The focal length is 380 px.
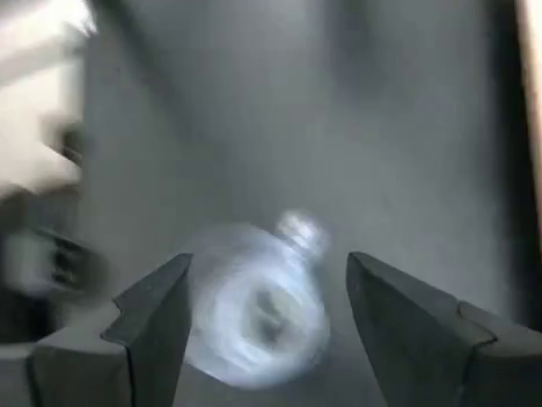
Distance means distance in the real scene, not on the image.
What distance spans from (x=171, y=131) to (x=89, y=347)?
30.0 centimetres

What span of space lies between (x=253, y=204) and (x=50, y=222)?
0.163 m

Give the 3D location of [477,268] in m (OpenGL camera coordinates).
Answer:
(0.124, -0.039, -0.240)

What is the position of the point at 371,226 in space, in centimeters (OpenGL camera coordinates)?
(6.7, -1.6, -26.3)

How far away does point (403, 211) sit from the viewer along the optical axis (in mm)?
262

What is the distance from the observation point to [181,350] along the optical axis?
0.295 ft

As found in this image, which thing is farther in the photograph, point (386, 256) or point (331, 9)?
point (331, 9)

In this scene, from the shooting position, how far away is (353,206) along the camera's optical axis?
271 millimetres

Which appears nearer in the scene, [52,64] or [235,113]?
[235,113]

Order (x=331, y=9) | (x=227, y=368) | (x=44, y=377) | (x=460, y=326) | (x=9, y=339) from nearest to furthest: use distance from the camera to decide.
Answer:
1. (x=44, y=377)
2. (x=460, y=326)
3. (x=227, y=368)
4. (x=9, y=339)
5. (x=331, y=9)

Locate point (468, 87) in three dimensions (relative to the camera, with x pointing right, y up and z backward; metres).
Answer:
(0.141, 0.083, -0.285)

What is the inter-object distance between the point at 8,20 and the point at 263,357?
21.34 inches

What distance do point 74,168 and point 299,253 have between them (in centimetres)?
23.3

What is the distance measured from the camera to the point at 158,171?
0.320m

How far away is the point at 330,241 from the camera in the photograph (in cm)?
26.5

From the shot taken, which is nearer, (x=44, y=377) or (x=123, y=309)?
(x=44, y=377)

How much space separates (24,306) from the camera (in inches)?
12.02

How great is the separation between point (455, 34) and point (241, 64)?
0.568 ft

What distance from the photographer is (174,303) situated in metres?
0.081

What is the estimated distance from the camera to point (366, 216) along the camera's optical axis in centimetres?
26.7

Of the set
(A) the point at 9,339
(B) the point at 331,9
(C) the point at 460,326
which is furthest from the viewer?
(B) the point at 331,9

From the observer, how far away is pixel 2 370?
0.033 meters

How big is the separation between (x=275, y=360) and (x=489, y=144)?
200mm
